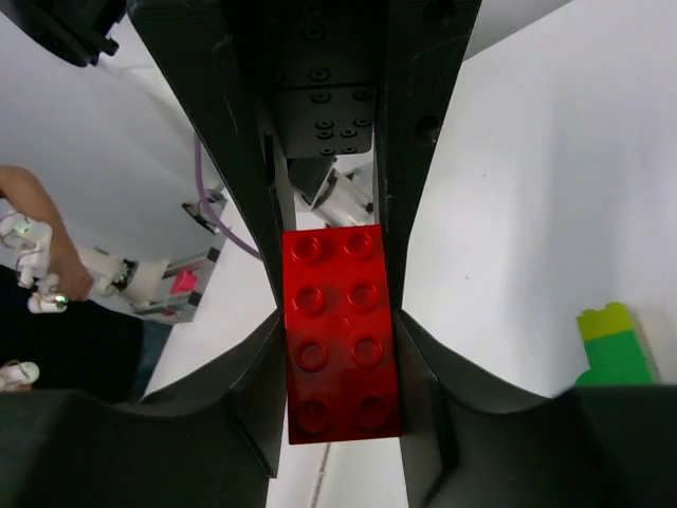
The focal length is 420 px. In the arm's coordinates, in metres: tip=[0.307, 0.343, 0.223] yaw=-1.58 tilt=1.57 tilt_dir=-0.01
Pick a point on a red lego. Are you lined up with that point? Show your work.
Red lego: at (342, 370)
Going straight down, the gripper lands at: (338, 319)
Offset right in the picture ≈ 0.012 m
Offset up in the picture ≈ -0.028 m
Picture right, in the arm's axes = (cos(yaw), sin(yaw)) = (cos(-1.58), sin(-1.58)) = (-0.009, -1.000)
Picture up, in the arm's axes = (-sin(yaw), cos(yaw)) = (1.000, -0.009)
Move = offset right * picture right + offset up * picture up = 0.012 * (-0.009, -1.000) + (-0.028) * (1.000, -0.009) = (-0.028, -0.012) m
Goal = tip + move = (0.307, 0.343) + (-0.028, -0.012) = (0.279, 0.331) m
Distance to move = sqrt((-0.028)^2 + (-0.012)^2) = 0.030 m
Lined up (within 0.02 m)? 0.030 >= 0.02, so no
